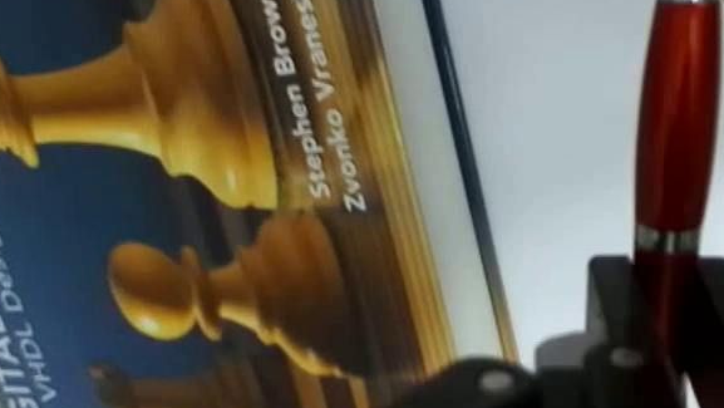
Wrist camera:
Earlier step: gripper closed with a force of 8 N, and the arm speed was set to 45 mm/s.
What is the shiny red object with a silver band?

A red pen.

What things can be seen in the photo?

There is a book with chess pieces on its cover, a red pen, and black gripper parts on a pale surface.

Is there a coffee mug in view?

No, there is no coffee mug in view.

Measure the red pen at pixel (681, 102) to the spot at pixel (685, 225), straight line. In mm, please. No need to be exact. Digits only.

21

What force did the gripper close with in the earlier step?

The gripper closed with a force of 8 N.

